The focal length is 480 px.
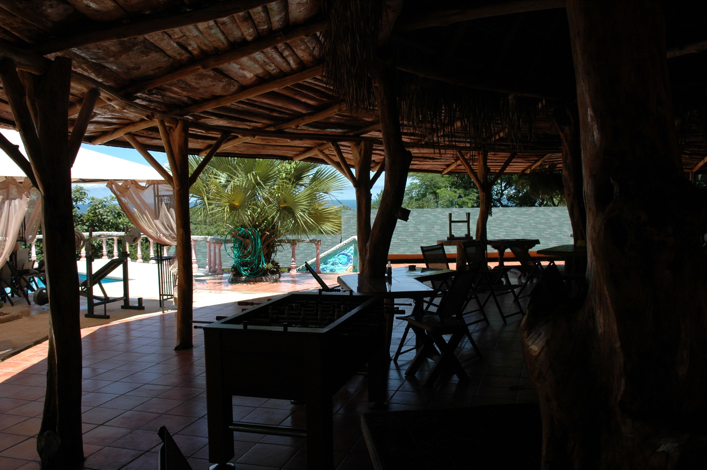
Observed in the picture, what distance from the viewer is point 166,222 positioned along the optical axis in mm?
8195

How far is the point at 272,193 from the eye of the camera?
37.6ft

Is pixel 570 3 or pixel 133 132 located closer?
pixel 570 3

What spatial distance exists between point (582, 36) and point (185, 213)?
15.5 feet

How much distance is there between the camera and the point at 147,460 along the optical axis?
2.80 m

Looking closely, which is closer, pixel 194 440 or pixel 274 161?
pixel 194 440

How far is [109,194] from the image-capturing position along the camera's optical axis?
59.4 ft

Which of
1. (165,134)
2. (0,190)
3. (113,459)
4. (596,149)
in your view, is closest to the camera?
(596,149)

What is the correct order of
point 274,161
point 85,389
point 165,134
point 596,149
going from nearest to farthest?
1. point 596,149
2. point 85,389
3. point 165,134
4. point 274,161

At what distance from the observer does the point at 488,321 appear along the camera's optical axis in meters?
5.93

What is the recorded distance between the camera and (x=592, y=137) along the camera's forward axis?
1.45m

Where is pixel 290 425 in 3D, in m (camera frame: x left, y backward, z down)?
(0.43, -3.27, 1.29)

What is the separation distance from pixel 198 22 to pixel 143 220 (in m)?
5.61

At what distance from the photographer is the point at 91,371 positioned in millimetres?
4562

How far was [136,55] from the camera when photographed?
3691 millimetres

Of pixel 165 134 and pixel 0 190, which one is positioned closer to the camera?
pixel 165 134

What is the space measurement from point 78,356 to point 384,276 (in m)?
2.65

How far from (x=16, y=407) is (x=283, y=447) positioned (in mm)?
2290

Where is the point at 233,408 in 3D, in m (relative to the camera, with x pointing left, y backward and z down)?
(0.89, -3.59, 1.29)

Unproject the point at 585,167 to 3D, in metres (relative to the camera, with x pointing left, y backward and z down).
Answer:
(-0.72, -1.51, -0.21)

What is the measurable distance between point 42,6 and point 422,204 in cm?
2467

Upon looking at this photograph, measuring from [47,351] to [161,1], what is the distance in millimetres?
4247

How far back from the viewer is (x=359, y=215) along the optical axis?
7.63m
